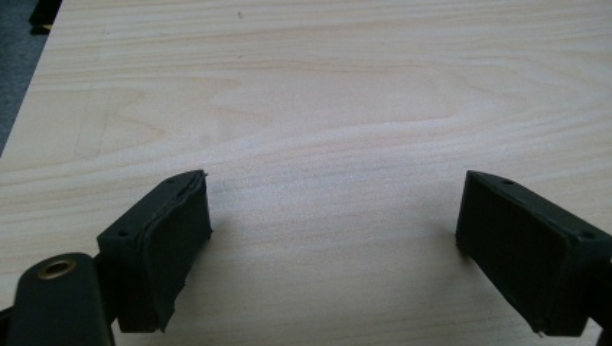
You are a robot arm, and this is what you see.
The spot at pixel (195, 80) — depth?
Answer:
13.7 centimeters
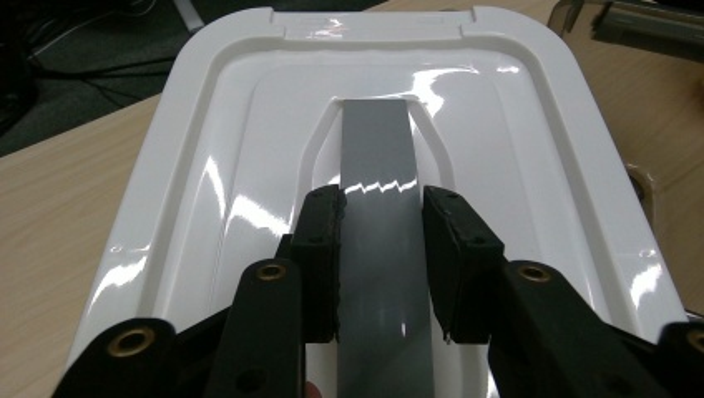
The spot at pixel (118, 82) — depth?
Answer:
136.0 centimeters
